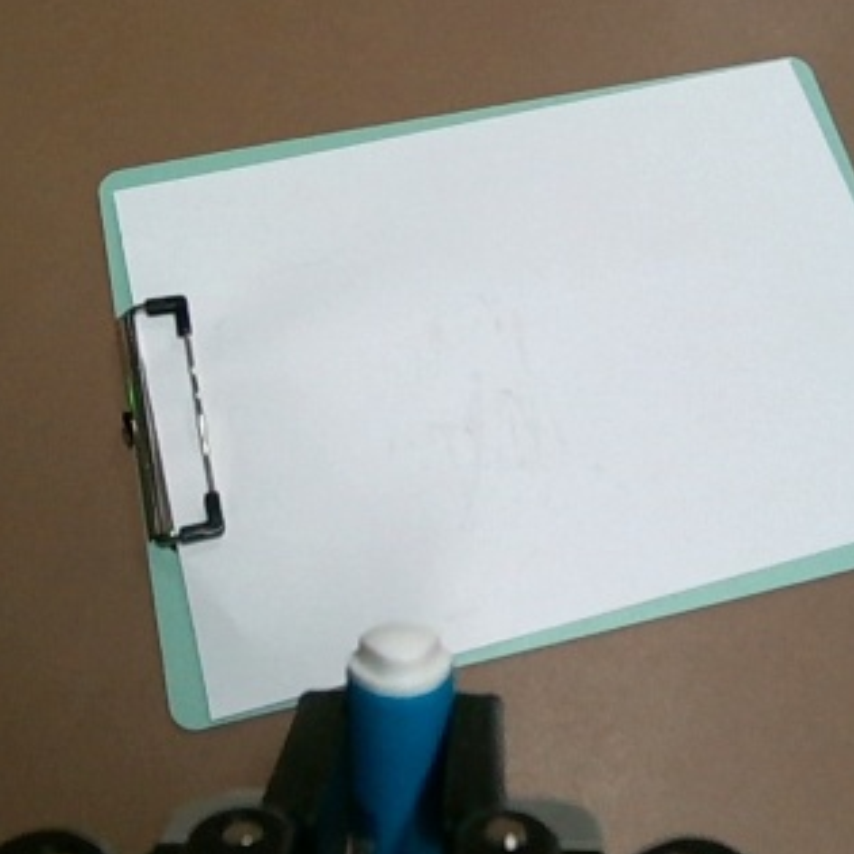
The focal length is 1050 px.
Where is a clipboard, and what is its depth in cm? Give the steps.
Location: (532, 375)
Edge pixels: (464, 114), (587, 634)
Size in pixels = sqrt((587 - 464)**2 + (634 - 114)**2) = 534 px
Real size ~ 21.9 cm
Distance = focal length * real size / size in pixels = 1050 * 21.9 / 534 = 43.1 cm
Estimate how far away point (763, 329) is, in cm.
41.8
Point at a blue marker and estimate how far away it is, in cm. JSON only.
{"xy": [399, 668], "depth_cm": 14.8}
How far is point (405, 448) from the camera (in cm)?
39.0
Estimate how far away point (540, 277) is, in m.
0.42
